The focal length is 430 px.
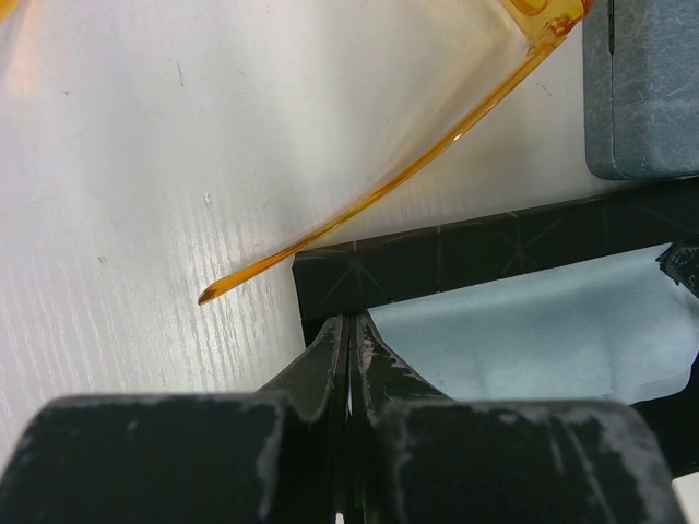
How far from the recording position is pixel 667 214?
143 millimetres

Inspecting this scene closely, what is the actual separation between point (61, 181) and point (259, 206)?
2.71 inches

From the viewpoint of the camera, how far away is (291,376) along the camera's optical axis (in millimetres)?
87

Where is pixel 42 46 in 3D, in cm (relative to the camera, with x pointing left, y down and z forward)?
(10.6, -7.2, 14.2)

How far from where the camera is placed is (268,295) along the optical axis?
159 millimetres

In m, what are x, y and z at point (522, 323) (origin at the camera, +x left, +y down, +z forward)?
(-0.064, 0.024, 0.162)

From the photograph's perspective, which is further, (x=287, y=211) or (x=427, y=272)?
(x=287, y=211)

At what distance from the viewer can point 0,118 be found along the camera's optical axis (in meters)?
0.14

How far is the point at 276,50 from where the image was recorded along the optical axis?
0.15m

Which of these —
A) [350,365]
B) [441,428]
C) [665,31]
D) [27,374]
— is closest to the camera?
[441,428]

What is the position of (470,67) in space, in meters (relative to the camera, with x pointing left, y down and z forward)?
(-0.042, -0.072, 0.157)

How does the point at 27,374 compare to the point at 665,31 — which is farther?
the point at 27,374

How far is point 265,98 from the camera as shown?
0.496 ft

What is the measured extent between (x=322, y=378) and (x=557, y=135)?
135 mm

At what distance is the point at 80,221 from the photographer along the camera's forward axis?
149 millimetres

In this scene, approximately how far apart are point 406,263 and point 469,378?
0.06m

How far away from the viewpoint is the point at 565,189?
0.17 m

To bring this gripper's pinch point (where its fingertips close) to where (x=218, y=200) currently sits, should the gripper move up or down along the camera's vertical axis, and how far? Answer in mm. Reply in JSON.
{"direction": "up", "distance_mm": 41}

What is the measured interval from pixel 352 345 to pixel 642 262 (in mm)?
126

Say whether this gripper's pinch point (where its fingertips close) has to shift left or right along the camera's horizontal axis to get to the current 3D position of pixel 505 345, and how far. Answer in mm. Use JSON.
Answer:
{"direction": "right", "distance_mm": 59}

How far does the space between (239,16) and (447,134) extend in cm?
8.5

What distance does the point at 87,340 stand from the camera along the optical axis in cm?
15.4

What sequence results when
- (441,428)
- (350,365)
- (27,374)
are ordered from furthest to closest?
(27,374), (350,365), (441,428)

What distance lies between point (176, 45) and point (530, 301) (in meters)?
0.16

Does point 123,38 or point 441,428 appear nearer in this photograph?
point 441,428

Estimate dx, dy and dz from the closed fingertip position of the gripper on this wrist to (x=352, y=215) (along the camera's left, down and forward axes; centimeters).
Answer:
(-0.1, -3.6, 1.0)

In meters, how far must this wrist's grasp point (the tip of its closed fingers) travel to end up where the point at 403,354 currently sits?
0.03
